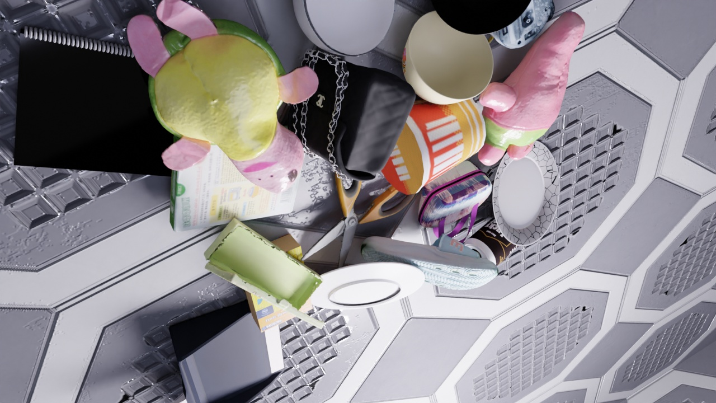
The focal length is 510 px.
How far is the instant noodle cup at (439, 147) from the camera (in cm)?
71.5
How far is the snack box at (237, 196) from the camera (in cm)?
65.6
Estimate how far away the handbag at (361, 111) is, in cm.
58.1
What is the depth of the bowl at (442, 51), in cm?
66.4
